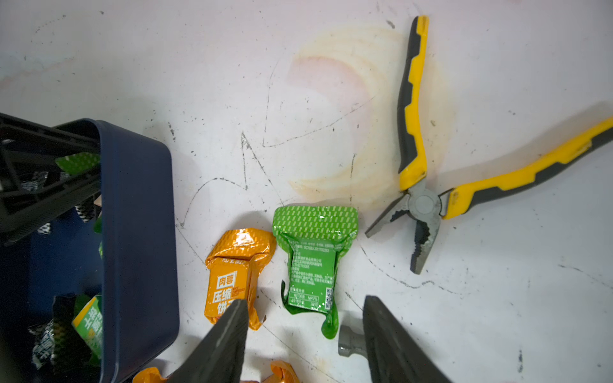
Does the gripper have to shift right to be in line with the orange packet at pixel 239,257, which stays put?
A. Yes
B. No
B.
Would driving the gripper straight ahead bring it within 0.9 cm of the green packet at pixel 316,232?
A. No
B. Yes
A.
